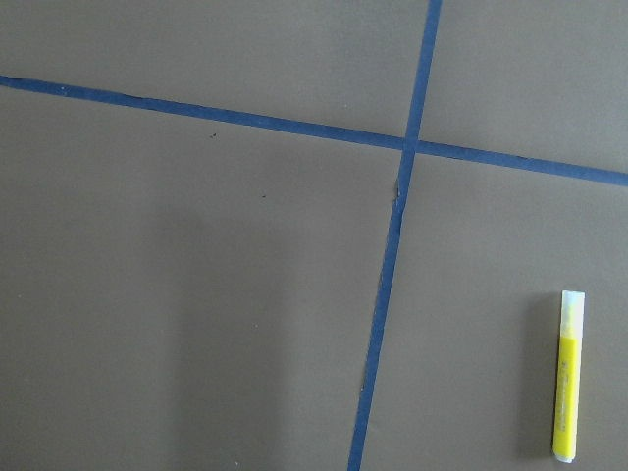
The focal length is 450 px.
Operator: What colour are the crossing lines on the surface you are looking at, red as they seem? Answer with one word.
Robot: Blue
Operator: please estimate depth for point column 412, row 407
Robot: about 36.7 centimetres
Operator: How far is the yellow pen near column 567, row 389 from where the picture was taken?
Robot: about 35.7 centimetres
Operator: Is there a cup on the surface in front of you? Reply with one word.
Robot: No
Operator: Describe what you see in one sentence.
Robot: A thin yellow stick-shaped object with a whitish end lies on a plain grey-brown surface crossed by two blue lines.
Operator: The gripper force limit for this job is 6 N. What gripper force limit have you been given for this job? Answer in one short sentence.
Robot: The gripper force limit is 6 N.
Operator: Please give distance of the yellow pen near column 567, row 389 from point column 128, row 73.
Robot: about 43.7 centimetres
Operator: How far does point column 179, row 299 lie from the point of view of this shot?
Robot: about 37.4 centimetres
